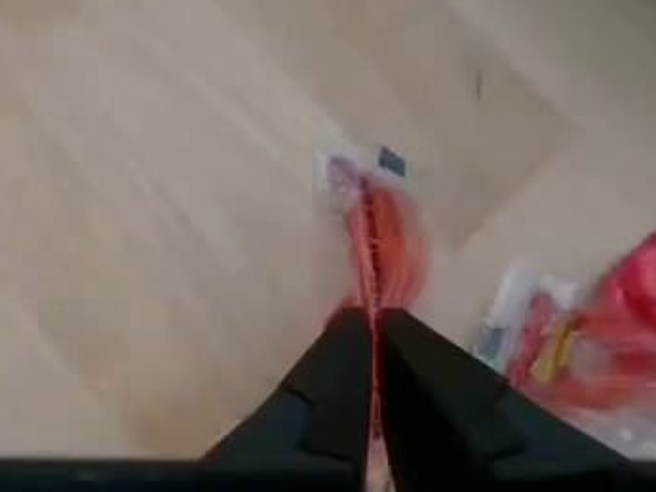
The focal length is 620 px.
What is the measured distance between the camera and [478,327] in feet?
0.515

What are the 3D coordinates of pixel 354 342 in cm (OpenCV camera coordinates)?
(0.4, 1.4, 8.8)

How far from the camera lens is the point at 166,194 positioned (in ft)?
0.526

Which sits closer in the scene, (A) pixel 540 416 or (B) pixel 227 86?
(A) pixel 540 416

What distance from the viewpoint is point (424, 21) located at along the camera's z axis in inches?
6.65

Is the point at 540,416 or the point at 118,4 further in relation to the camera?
the point at 118,4

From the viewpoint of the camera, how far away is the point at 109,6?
16.7 centimetres

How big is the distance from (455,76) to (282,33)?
4.9 cm

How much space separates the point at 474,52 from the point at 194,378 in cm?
11.4

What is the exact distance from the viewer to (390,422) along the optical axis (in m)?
0.091

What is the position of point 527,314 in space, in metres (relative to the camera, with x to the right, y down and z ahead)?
(0.050, 0.017, 0.156)

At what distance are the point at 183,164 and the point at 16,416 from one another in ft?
0.248

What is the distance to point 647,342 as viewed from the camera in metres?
0.151

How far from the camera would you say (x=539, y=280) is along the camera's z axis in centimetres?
15.9

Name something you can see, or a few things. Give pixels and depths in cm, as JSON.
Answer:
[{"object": "small orange-red wrapped candy", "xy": [369, 244], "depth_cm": 16.0}]

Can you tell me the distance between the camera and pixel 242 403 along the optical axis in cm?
15.4
